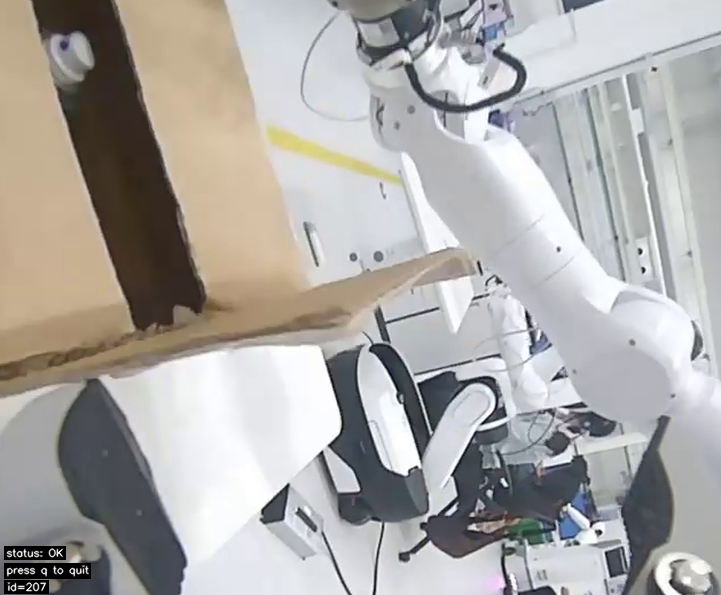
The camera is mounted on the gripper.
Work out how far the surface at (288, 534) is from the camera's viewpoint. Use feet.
5 ft
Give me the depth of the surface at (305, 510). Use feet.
6 ft
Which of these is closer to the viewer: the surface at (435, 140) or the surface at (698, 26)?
the surface at (435, 140)
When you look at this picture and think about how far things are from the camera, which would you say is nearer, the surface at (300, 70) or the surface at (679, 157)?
the surface at (300, 70)
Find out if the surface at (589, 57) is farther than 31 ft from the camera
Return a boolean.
false
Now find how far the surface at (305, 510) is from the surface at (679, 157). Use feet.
25 ft
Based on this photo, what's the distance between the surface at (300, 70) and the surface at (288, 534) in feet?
9 ft
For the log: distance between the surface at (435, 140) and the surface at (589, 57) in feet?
26 ft
